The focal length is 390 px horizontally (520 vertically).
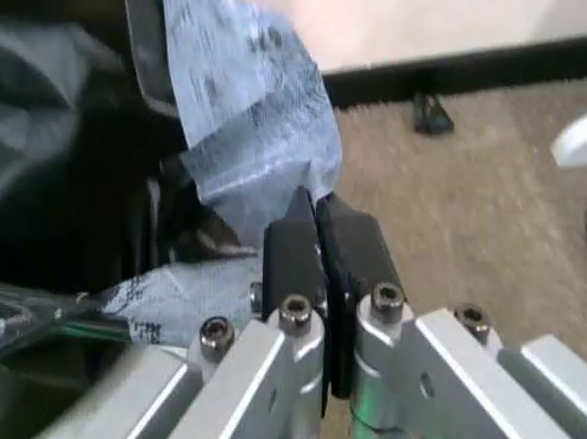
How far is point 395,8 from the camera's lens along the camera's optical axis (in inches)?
19.11

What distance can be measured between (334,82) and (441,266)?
236 millimetres

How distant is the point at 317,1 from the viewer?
47.4 cm

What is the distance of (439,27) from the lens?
505 mm

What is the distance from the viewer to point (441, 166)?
51.2cm

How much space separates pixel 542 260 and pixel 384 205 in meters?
0.176

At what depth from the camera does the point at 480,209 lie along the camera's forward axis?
48.0cm

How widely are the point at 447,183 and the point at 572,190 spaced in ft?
0.468

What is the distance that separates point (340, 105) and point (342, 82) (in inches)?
1.08

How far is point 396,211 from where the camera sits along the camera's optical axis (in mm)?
488

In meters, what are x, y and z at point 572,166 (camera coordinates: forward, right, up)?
(0.496, 0.345, 0.050)

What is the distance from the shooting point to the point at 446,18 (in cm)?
49.7

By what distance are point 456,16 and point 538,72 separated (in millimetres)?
150

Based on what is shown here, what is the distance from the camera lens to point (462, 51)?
529 millimetres

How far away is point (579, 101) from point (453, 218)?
0.786ft

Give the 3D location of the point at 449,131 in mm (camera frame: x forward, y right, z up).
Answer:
(537, 212, 91)

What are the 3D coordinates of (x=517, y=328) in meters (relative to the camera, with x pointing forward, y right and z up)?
(0.413, 0.230, -0.084)

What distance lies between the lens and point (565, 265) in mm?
440

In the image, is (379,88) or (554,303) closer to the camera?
(554,303)
